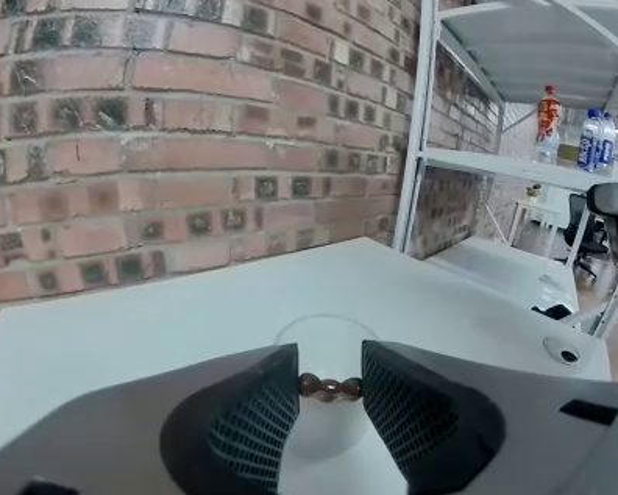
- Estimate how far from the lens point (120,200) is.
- About 12.3 inches.
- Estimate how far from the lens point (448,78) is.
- About 25.6 inches.
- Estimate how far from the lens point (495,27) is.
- About 14.9 inches.
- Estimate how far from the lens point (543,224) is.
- About 111.1 inches.
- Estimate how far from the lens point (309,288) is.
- About 16.3 inches.
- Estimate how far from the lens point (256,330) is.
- About 12.2 inches.
